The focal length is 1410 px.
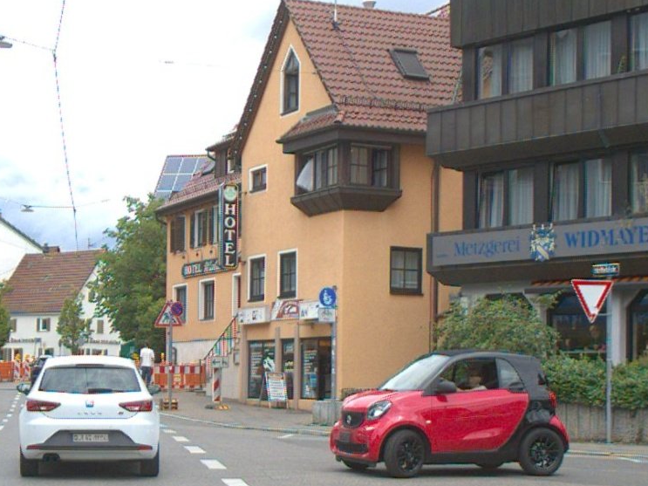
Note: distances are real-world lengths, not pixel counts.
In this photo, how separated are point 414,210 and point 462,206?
1.55 metres

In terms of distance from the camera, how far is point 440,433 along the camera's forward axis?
17.8 metres

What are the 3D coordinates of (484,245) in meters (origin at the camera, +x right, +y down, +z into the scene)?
(3.62, 0.08, 32.99)

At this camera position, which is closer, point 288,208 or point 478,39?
point 478,39

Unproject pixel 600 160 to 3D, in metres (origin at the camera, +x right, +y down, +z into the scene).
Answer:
(6.04, -1.70, 32.34)

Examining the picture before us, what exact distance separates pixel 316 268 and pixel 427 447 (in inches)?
937

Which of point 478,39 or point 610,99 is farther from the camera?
point 478,39

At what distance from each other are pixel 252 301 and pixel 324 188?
18.1 ft

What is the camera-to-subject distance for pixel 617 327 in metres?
31.1

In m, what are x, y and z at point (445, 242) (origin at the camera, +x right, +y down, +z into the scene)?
(2.82, -0.01, 33.80)

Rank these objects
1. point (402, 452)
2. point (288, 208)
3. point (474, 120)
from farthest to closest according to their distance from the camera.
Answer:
1. point (288, 208)
2. point (474, 120)
3. point (402, 452)

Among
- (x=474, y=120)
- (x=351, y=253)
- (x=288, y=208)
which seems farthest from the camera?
(x=288, y=208)

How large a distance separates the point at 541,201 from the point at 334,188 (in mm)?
8340

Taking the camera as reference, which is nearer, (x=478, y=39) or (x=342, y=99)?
(x=478, y=39)

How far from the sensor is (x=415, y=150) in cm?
4138

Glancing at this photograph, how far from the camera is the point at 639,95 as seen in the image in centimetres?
3033

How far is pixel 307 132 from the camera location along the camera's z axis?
135 feet

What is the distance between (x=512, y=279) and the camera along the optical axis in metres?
33.0

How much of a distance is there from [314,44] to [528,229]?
12.2 meters

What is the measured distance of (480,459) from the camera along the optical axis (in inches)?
708

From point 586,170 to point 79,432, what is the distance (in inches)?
733

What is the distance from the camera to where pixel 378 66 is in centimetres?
4264

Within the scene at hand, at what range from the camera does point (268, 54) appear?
44.3 m
